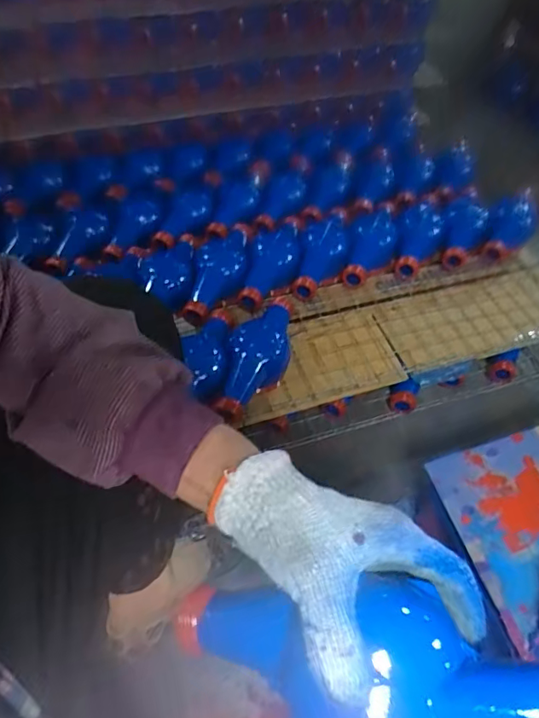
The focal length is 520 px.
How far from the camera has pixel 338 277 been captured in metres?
0.889

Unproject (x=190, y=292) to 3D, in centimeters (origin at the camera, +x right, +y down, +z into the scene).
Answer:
(-12.4, -10.5, 81.4)

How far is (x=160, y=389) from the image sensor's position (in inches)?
11.72

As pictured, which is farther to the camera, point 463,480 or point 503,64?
point 503,64

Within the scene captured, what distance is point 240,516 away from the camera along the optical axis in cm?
28.4

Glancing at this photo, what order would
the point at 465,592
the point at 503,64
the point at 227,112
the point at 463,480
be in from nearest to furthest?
the point at 465,592 → the point at 463,480 → the point at 227,112 → the point at 503,64

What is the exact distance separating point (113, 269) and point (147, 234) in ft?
0.371

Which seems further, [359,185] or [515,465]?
[359,185]

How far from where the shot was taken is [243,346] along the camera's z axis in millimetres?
737

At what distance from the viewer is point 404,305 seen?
87.3cm

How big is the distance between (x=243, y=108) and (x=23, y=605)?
1.016 meters

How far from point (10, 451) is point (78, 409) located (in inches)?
18.53

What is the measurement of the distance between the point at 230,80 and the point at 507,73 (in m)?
0.783

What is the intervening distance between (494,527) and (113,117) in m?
1.084

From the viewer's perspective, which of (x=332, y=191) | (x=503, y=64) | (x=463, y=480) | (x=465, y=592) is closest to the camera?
(x=465, y=592)

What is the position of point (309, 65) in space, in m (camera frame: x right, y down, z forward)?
(0.082, -0.604, 1.065)

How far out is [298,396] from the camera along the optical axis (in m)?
0.770

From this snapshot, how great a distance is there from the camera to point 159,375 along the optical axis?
0.977ft

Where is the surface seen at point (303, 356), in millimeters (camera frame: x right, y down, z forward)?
(52, -3, 805)

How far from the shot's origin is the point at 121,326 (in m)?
0.317

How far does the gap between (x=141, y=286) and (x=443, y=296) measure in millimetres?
503

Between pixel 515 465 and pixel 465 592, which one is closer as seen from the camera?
pixel 465 592

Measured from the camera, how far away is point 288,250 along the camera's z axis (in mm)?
854
